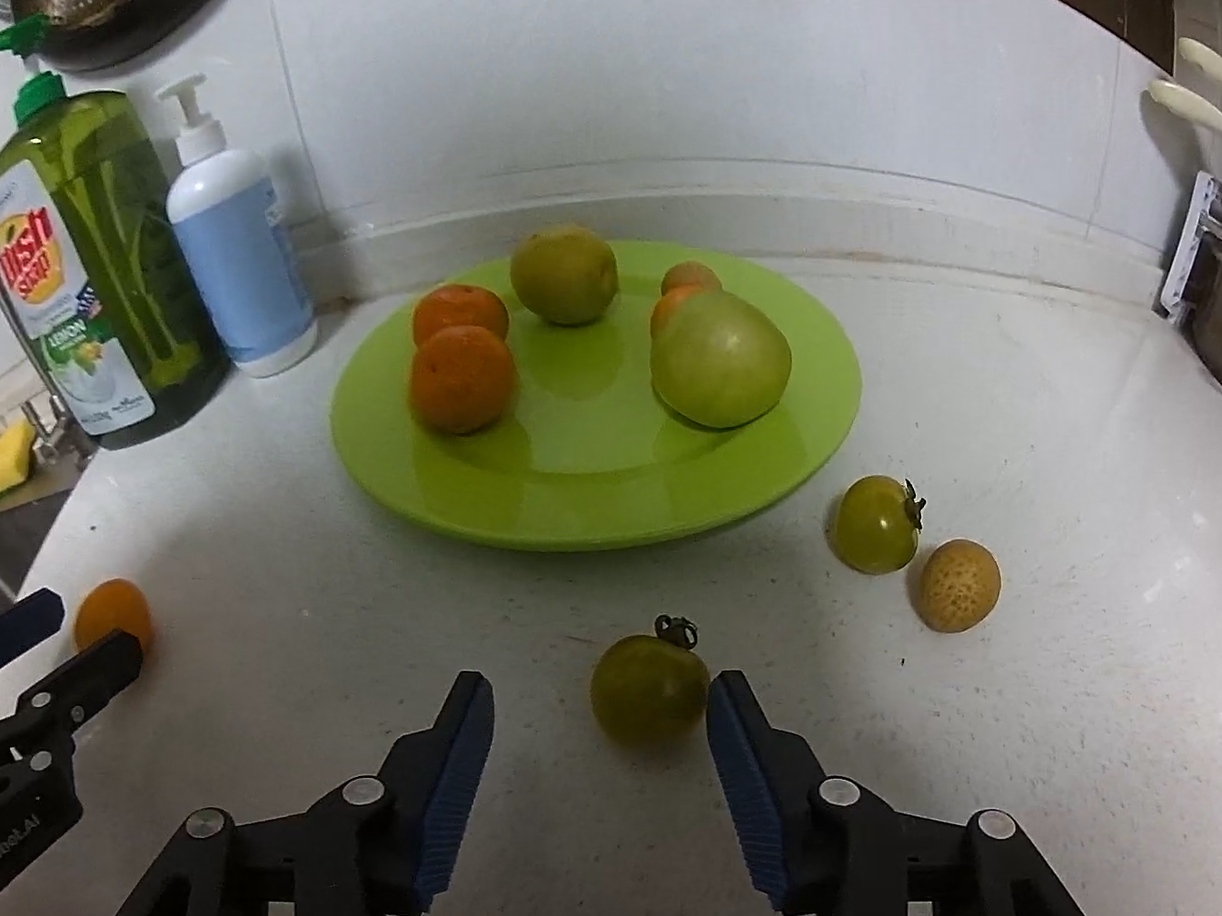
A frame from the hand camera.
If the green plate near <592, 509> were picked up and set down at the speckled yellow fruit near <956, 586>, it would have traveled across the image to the right.
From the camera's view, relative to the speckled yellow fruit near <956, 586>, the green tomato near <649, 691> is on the left.
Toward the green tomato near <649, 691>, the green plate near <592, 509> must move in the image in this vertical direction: down.
